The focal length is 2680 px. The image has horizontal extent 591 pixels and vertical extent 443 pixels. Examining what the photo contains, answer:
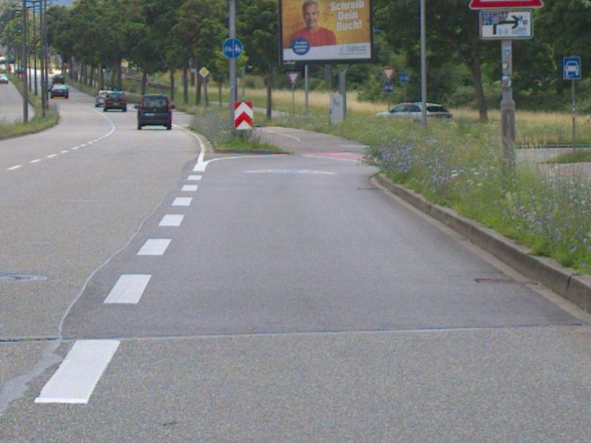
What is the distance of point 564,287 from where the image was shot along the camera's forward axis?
20651mm

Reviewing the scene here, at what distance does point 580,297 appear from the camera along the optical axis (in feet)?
64.4

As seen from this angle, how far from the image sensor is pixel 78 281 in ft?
67.2

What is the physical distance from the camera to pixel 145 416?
12.1m

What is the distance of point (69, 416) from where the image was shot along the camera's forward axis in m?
12.0

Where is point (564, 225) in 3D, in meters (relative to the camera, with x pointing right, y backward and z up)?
(2.24, -22.46, -0.03)

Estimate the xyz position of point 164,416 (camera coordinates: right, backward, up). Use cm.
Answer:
(-59, -1215, -88)

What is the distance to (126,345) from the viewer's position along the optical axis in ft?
50.4

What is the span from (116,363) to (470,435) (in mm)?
3287

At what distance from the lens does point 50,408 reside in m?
12.3

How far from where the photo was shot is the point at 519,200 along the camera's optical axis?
93.4ft

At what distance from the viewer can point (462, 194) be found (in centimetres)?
3508

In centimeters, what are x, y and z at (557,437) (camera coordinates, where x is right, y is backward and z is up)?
(113, -1165, -93)
